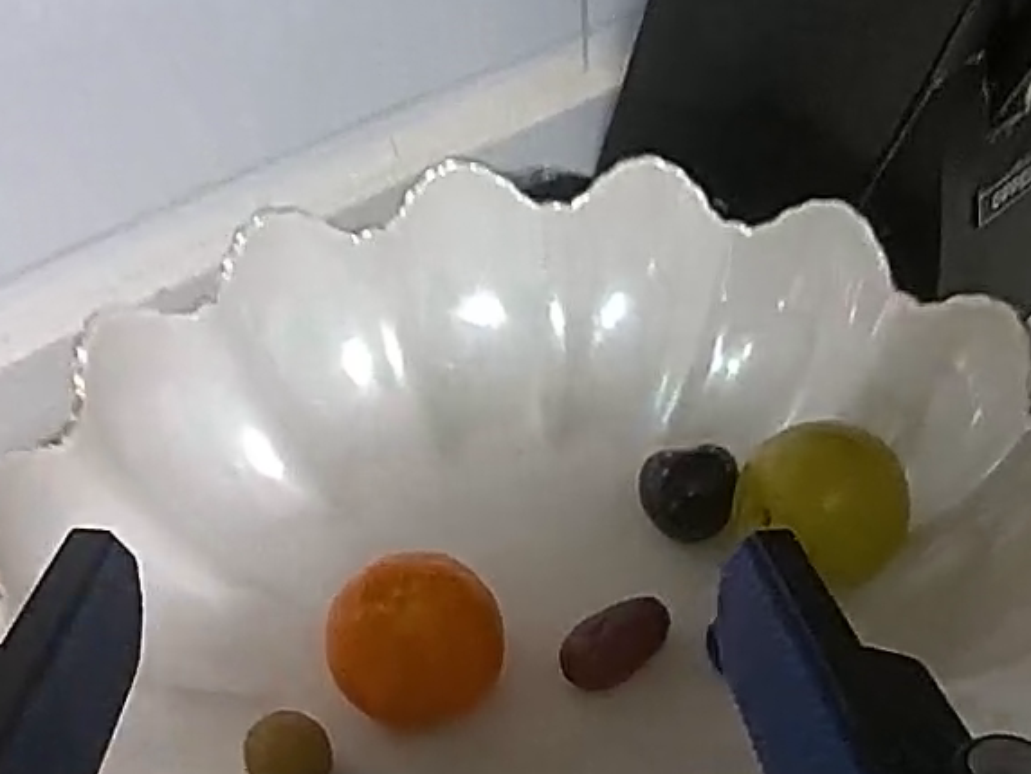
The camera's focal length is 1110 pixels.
> Would tapping the green fruit @ (826, 482) from the right move it closer to the middle of the image?
yes
> Shifting the green fruit @ (826, 482) which way, left or right in the camera view, would widen the horizontal gap between it and the orange fruit @ (417, 628)?
right
> If you swept your eyes down from the top edge of the picture, which of the orange fruit @ (417, 628) or the green fruit @ (826, 482) would you come to first?
the green fruit
